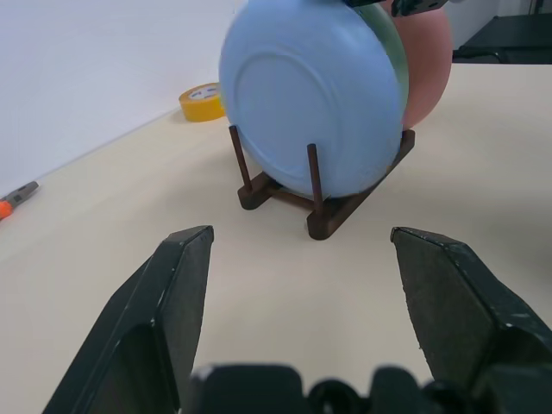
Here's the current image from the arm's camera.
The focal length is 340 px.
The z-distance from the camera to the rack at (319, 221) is 29.1 centimeters.
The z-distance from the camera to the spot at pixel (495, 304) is 6.2 centimeters.
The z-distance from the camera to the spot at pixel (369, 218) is 31.1 centimeters.
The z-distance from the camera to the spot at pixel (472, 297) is 6.5 centimeters.
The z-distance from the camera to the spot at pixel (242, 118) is 30.2 centimeters.
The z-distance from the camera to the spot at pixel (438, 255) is 7.8 centimeters.
